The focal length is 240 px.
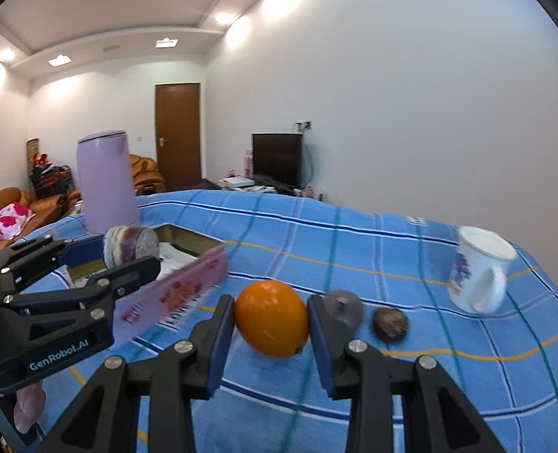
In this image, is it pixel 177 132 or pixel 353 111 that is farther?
pixel 177 132

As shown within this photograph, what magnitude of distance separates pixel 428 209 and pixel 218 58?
3829 mm

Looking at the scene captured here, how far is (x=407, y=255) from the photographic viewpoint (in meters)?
0.352

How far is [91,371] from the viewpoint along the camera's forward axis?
14.0cm

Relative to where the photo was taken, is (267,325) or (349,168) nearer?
(267,325)

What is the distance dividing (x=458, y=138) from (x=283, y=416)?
4.343ft

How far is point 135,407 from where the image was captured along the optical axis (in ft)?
0.173

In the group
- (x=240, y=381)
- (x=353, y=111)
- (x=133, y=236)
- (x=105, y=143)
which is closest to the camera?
(x=133, y=236)

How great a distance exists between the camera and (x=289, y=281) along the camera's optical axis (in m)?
0.310

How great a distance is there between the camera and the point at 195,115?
4.036m

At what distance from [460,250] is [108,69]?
5.046 m

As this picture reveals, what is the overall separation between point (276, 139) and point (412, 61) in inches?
52.15

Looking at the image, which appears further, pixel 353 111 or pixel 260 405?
pixel 353 111

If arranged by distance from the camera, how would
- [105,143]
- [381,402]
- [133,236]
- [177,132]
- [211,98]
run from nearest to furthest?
[381,402] < [133,236] < [105,143] < [211,98] < [177,132]

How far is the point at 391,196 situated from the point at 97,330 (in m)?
1.498

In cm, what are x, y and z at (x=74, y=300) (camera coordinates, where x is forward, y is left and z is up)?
(8.1, 10.0, -3.5)

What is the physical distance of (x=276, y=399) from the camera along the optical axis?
0.153 meters

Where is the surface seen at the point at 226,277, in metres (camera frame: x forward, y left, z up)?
(0.317, 0.072, -0.070)

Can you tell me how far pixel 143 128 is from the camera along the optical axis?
141.18 inches

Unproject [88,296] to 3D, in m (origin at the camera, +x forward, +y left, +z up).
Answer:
(0.087, 0.095, -0.033)

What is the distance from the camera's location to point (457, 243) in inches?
13.28

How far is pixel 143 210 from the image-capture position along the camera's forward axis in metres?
0.537

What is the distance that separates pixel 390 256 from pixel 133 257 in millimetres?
357
